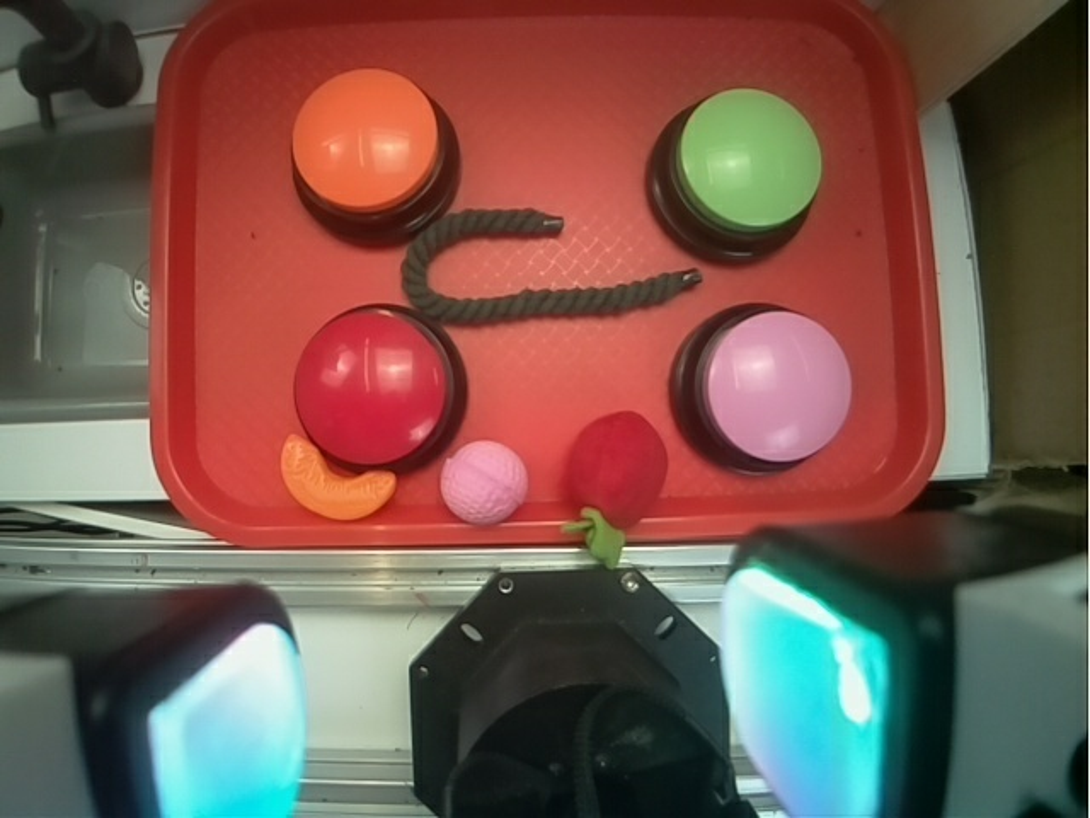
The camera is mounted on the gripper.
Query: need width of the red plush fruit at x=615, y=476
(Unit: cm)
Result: Approximately 4.4 centimetres.
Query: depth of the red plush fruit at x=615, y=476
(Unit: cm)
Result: Approximately 25.1 centimetres.
